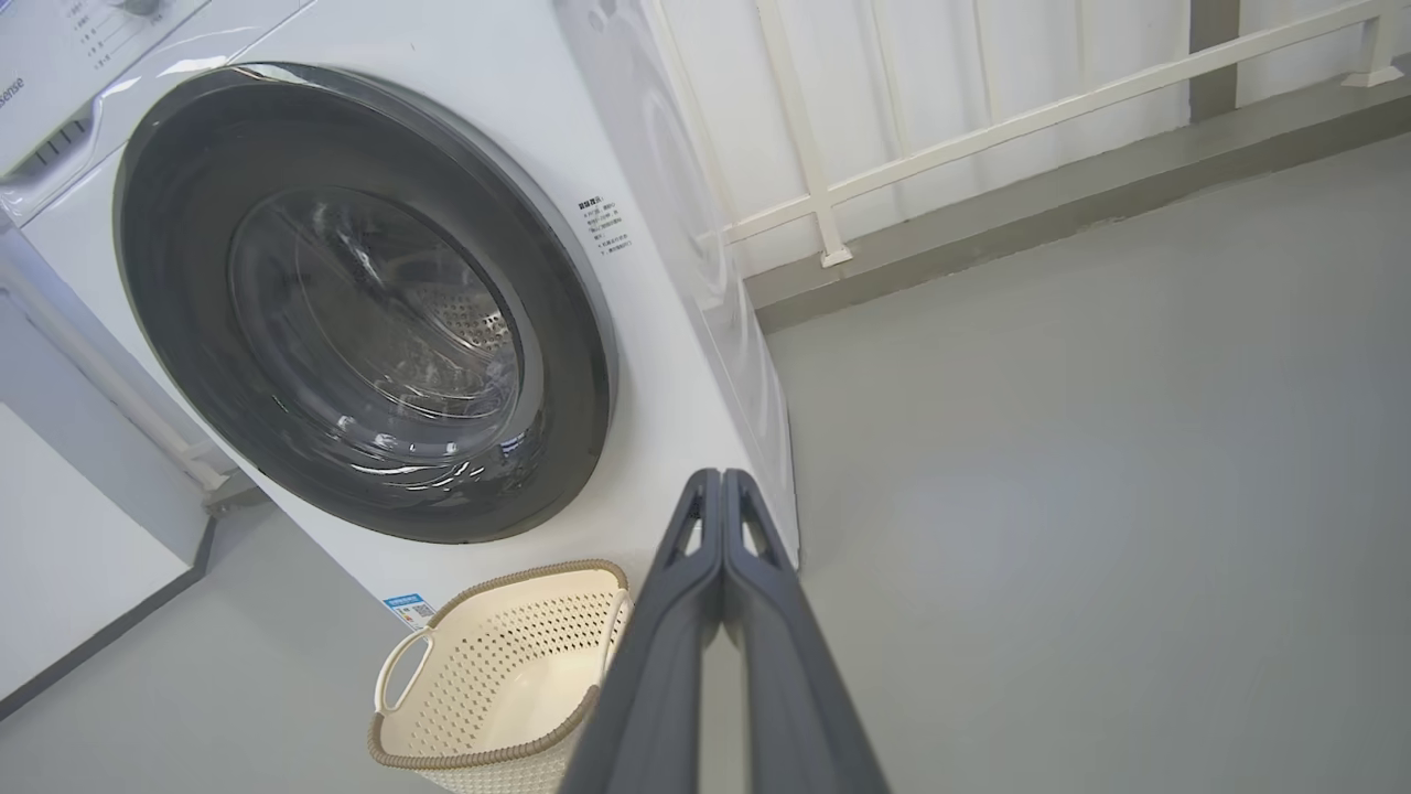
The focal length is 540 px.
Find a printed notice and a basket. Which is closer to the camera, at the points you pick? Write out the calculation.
Printed notice: at (600, 211), depth ≈ 41.2 cm
Basket: at (477, 729), depth ≈ 60.5 cm
Depths: 41.2 < 60.5
Closer to the camera: printed notice
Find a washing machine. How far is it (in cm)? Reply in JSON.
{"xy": [359, 196], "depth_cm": 42.9}
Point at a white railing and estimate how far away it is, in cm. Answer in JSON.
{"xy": [1070, 106], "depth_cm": 98.2}
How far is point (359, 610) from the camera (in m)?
0.915
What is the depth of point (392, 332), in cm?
53.9
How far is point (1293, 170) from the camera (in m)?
0.876
